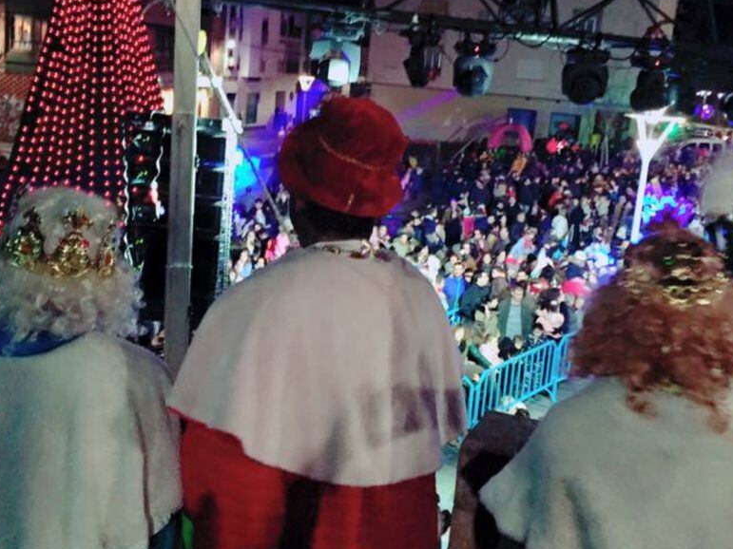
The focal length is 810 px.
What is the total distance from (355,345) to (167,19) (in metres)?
30.6

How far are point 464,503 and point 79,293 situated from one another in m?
1.32

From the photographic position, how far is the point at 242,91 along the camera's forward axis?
33.3 meters

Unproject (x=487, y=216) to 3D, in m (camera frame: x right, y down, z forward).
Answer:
(2.55, -1.24, 17.07)

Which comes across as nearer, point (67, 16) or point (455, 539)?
point (455, 539)

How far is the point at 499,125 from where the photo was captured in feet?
95.8

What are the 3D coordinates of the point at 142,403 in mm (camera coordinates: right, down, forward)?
(-593, 340, 2133)

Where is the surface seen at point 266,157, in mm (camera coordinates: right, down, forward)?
(-3624, -4263, 29020)

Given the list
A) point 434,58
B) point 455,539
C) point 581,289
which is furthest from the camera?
point 581,289

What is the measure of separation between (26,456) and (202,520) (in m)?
0.47

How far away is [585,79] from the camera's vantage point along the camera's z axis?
881 cm

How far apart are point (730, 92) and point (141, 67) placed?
7489 millimetres

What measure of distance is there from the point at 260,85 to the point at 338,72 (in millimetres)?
26962

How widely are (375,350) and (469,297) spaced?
9.25 m

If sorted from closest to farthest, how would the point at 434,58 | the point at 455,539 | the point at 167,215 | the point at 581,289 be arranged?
the point at 455,539 → the point at 167,215 → the point at 434,58 → the point at 581,289

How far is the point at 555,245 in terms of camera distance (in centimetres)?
1506

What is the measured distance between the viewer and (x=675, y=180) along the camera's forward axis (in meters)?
22.7

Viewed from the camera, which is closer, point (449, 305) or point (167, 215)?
point (167, 215)

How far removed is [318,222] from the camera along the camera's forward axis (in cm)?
208

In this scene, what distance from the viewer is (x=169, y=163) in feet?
20.3

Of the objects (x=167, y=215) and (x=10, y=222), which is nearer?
(x=10, y=222)

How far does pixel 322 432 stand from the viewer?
6.58 feet

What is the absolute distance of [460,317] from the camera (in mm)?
11435
